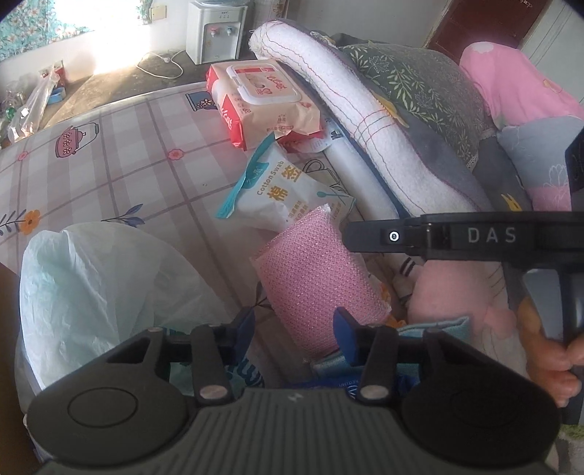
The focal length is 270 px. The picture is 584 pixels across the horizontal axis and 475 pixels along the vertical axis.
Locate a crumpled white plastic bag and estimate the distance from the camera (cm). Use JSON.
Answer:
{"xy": [102, 292], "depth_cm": 11.6}

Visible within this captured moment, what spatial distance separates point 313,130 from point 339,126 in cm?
3.9

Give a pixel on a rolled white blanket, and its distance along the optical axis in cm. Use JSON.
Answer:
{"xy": [365, 120], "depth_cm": 29.3}

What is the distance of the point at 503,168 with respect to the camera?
0.474 metres

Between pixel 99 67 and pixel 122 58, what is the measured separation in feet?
0.488

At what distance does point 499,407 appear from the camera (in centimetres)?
4.5

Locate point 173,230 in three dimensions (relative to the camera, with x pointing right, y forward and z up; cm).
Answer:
(-12.5, 25.9, 2.0)

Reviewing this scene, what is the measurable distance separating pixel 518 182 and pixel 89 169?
0.828 meters

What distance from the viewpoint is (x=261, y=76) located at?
0.320 m

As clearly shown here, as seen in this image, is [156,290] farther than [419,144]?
No

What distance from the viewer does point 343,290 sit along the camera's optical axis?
0.193 m

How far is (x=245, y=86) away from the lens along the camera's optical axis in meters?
0.301

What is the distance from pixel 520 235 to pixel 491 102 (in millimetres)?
699

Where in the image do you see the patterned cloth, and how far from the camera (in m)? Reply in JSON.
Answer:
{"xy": [127, 147], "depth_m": 0.290}

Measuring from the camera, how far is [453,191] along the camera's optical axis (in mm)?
272

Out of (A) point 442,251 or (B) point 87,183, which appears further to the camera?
(B) point 87,183

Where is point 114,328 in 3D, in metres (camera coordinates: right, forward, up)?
(-0.091, 0.111, -0.039)

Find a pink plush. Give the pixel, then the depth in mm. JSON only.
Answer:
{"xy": [456, 303], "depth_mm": 195}

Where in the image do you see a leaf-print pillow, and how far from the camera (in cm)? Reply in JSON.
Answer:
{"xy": [420, 81], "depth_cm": 34.4}

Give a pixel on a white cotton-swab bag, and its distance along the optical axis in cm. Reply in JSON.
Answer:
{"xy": [280, 193], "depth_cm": 25.1}

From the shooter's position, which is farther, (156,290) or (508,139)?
(508,139)

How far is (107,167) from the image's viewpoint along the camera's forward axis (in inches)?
10.66

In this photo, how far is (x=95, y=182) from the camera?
0.258 meters
